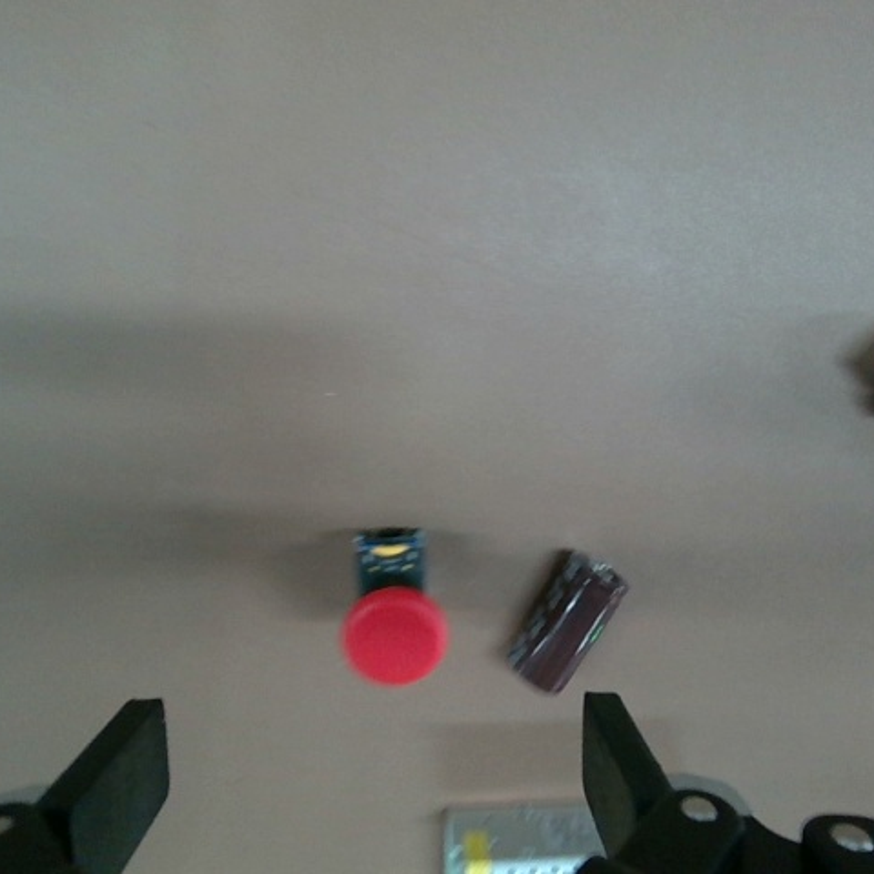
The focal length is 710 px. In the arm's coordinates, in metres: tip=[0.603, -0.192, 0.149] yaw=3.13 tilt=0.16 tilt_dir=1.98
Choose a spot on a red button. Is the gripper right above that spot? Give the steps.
Red button: at (394, 636)
Going straight down, the gripper lands at: (376, 500)
Error right in the picture ≈ 0.005 m
Error up in the picture ≈ -0.027 m
Picture right, in the arm's axes = (cos(yaw), sin(yaw)) = (cos(3.13), sin(3.13)) = (-1.000, 0.012)
Picture up, in the arm's axes = (-sin(yaw), cos(yaw)) = (-0.012, -1.000)
Move = error right × picture right + error up × picture up = 0.005 × (-1.000, 0.012) + (-0.027) × (-0.012, -1.000) = (-0.005, 0.027) m
New position = tip + move = (0.603, -0.192) + (-0.005, 0.027) = (0.598, -0.165) m
Length of the move = √((-0.005)² + 0.027²) = 0.027 m
Lined up (within 0.02 m)? 0.027 ≥ 0.02, so no
